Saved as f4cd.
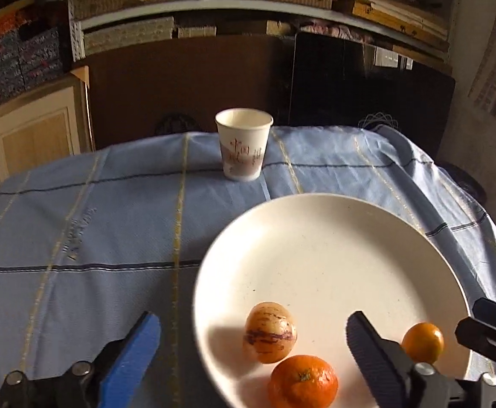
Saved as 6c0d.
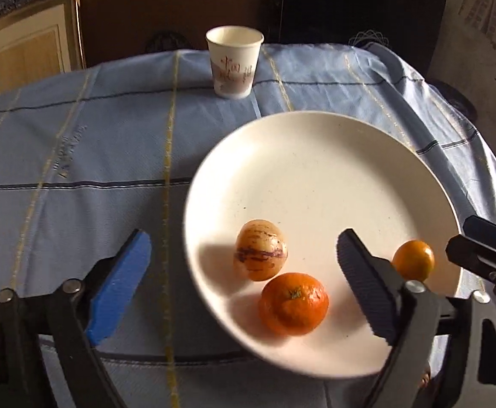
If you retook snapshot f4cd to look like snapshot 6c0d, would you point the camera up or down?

Down

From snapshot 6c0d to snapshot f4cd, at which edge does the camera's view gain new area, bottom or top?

Top

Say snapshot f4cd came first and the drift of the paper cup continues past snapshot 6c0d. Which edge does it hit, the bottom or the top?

The top

